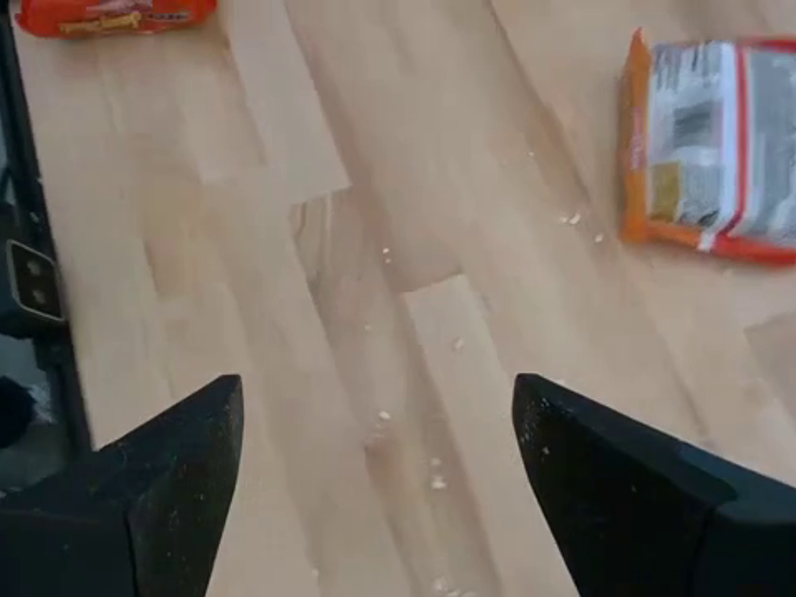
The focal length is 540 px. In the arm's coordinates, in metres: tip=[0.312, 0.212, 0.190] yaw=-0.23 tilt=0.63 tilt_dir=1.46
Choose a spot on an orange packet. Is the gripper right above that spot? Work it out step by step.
Orange packet: pixel (723, 131)
Going straight down, the gripper lands at: (383, 430)
Offset right in the image ≈ 0.198 m
Offset up in the image ≈ 0.166 m
Image right, in the arm's axes = (cos(yaw), sin(yaw)) = (cos(-0.23), sin(-0.23)) = (0.974, -0.228)
Image up, in the arm's axes = (-sin(yaw), cos(yaw)) = (0.228, 0.974)
Move = offset right × image right + offset up × image up = 0.198 × (0.974, -0.228) + 0.166 × (0.228, 0.974) = (0.231, 0.117) m
New position = tip + move = (0.312, 0.212) + (0.231, 0.117) = (0.543, 0.329) m
Length of the move = √(0.231² + 0.117²) = 0.259 m
Lined up (within 0.02 m)? 0.259 ≥ 0.02, so no
